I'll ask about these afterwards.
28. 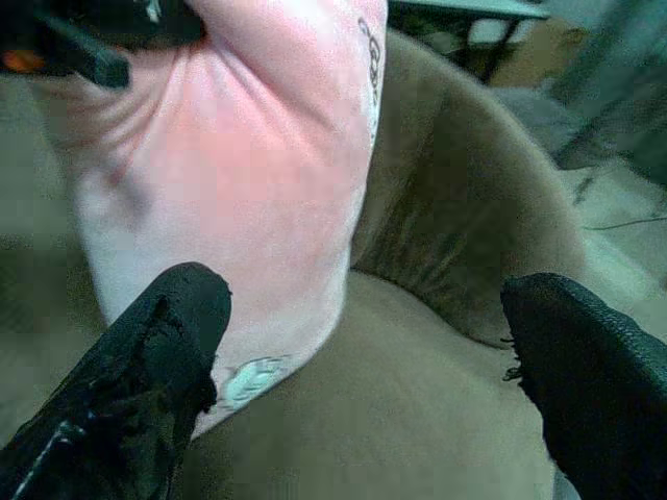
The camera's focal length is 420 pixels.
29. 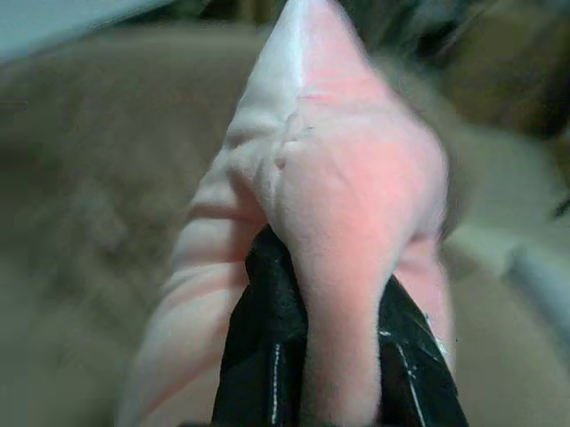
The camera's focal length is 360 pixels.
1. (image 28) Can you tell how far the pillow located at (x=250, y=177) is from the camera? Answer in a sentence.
Judging by eye, the pillow located at (x=250, y=177) is 285 millimeters from the camera.
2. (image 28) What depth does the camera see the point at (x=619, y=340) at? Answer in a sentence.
The distance from the camera to the point at (x=619, y=340) is 69 millimeters.
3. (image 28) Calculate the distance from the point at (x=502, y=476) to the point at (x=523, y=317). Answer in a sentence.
The estimated distance from the point at (x=523, y=317) to the point at (x=502, y=476) is 544 millimeters.
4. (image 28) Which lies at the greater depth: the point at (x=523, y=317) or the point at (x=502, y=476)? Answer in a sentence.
As for the point at (x=523, y=317) and the point at (x=502, y=476), the farther away is the point at (x=502, y=476).
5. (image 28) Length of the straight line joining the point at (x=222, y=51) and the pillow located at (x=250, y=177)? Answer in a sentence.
The direct distance between the point at (x=222, y=51) and the pillow located at (x=250, y=177) works out to 79 millimeters.
